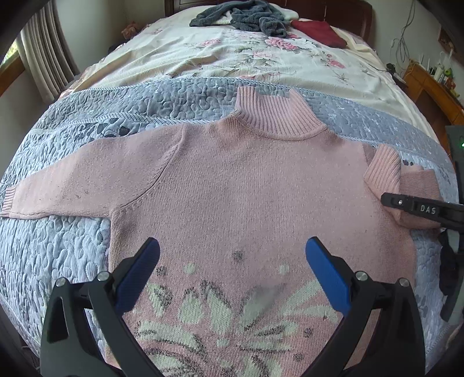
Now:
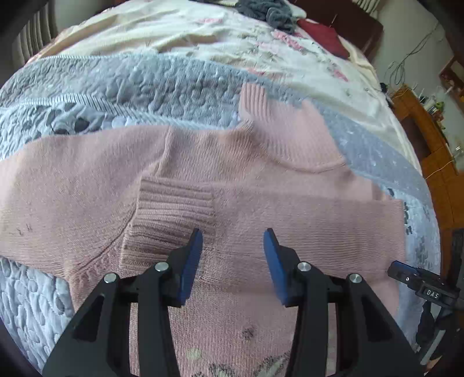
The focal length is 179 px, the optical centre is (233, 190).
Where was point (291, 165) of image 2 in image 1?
[276, 136]
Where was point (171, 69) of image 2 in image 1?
[182, 88]
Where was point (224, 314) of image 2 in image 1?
[218, 236]
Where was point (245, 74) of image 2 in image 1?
[239, 80]
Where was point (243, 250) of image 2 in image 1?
[235, 192]
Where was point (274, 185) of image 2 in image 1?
[262, 151]
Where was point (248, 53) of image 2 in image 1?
[244, 63]
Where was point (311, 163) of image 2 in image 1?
[296, 134]
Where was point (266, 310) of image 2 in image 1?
[254, 238]
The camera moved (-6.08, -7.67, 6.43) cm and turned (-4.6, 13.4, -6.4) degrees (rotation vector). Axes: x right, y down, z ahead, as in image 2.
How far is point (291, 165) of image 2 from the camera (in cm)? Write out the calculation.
Same point in image 1: (276, 136)
Lens distortion: small
With the camera's turn undone = (276, 136) rotated by (4.6, -13.4, 6.4) degrees = (240, 125)
Disparity in x = 240 - 291 = -51 px
Pixels from centre = 240 - 233 = 7 px
Depth = (focal length * move right - pixels from centre * move ahead) / disparity = (179 * (-6.08) - 7 * 6.43) / (-51) = (-1088.32 - 45.01) / (-51) = -1133.33 / (-51) = 22.2 cm
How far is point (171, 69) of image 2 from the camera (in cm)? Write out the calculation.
Same point in image 1: (182, 88)
Lens distortion: too large to triangulate
Estimated depth: about 22.0 cm
